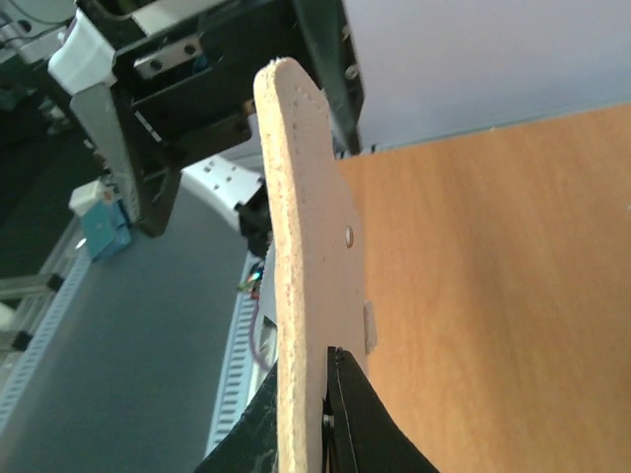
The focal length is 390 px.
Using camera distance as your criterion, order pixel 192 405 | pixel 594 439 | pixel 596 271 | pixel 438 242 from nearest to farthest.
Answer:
pixel 594 439 → pixel 596 271 → pixel 192 405 → pixel 438 242

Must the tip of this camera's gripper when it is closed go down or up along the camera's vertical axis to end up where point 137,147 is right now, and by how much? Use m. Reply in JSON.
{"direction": "up", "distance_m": 0.075}

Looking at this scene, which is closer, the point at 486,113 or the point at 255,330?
the point at 255,330

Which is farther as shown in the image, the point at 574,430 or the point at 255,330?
the point at 255,330

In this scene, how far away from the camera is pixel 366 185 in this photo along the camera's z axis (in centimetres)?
64.2

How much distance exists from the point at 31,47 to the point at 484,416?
914mm

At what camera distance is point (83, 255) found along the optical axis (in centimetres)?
74.8

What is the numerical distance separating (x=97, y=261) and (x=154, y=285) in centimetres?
16.8

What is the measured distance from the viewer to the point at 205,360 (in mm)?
520

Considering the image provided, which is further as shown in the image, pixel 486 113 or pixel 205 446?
pixel 486 113

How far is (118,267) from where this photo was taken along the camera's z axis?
69.4 centimetres

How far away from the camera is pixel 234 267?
2.010 ft

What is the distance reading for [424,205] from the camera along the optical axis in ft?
1.90

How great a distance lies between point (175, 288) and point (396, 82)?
516mm

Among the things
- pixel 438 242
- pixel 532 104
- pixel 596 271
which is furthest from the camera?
pixel 532 104

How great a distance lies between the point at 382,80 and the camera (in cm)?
68.1

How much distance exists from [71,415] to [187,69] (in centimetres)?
53.4

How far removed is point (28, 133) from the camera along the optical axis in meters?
3.51

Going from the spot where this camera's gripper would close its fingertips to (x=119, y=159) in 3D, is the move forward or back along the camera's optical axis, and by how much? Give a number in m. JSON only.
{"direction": "forward", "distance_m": 0.076}

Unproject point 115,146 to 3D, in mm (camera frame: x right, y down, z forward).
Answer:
(-88, -39, 173)

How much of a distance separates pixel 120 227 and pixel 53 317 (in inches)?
7.49

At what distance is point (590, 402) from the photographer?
363mm

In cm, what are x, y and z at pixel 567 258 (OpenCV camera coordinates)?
(30.4, 3.0, 45.9)

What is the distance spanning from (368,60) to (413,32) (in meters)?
0.08

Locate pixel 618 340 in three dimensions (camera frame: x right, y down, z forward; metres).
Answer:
(0.309, 0.108, 0.388)

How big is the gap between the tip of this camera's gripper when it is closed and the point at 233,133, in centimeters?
16.8

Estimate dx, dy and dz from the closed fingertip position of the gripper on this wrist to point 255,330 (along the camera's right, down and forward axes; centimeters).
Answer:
(-7.8, 9.8, 43.0)
